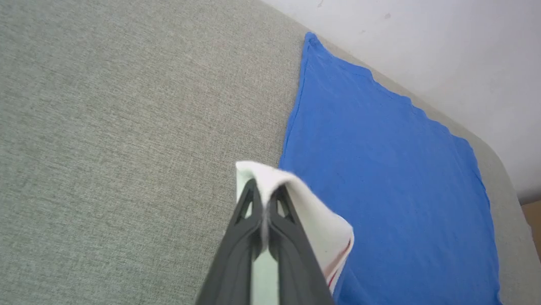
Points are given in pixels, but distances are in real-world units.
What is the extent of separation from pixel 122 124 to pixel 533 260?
1.958ft

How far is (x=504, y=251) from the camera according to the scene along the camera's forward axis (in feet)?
1.101

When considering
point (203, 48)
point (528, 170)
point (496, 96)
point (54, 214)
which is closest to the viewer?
point (54, 214)

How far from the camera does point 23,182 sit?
0.148 m

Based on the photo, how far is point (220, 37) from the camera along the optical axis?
27.3 centimetres

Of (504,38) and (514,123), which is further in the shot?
(514,123)

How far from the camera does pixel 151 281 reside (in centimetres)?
15.9

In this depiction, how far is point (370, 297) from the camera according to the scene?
0.677 ft

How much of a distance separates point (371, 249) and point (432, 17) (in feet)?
1.542

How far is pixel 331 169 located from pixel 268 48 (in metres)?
0.167

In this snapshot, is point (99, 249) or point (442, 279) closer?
point (99, 249)

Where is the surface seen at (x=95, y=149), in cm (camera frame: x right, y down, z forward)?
(-12.0, -0.2, 17.0)

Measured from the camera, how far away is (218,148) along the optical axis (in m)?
0.207

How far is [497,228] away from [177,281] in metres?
0.439

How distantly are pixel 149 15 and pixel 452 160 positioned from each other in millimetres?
440

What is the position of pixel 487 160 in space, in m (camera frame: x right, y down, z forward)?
(0.404, 0.015, 0.446)

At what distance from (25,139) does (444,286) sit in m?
0.387

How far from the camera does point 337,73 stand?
32.2 centimetres

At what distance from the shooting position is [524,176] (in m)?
0.815

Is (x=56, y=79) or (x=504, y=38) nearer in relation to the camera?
(x=56, y=79)

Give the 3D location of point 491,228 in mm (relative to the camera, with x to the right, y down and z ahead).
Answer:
(314, 108, 339)

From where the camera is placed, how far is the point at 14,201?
0.471 feet

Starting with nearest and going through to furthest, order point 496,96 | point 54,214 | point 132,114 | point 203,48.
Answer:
point 54,214
point 132,114
point 203,48
point 496,96
